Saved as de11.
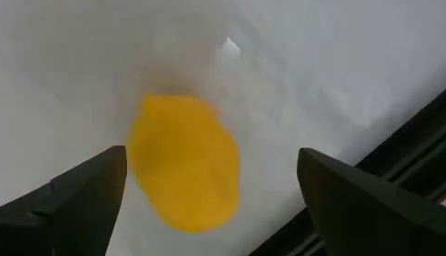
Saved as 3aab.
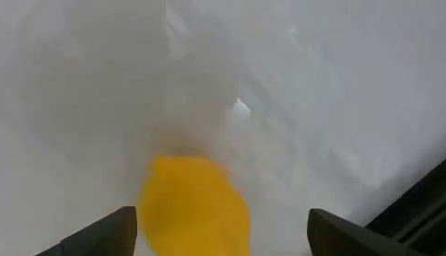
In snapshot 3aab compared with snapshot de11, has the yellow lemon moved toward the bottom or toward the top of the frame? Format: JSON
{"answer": "toward the bottom"}
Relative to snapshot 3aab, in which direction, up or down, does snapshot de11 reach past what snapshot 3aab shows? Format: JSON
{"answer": "down"}
